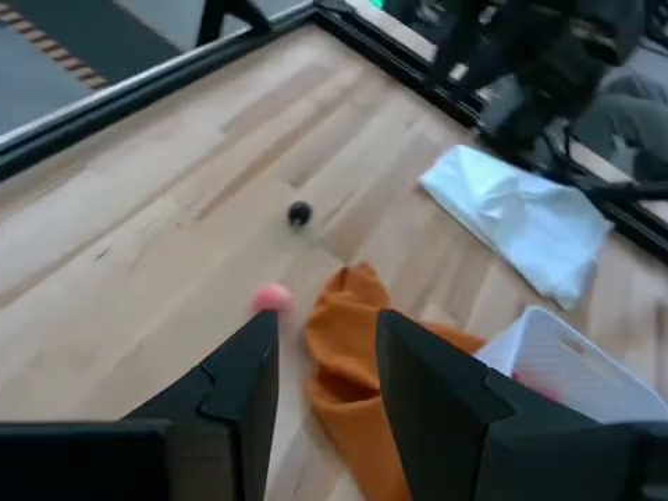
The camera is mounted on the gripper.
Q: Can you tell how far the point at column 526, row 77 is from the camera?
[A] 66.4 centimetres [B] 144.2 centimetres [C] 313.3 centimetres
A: [A] 66.4 centimetres
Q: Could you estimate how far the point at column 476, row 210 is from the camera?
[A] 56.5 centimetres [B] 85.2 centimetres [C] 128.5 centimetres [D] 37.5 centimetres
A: [A] 56.5 centimetres
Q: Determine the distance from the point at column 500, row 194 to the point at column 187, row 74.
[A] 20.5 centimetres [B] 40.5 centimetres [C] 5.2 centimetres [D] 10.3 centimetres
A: [B] 40.5 centimetres
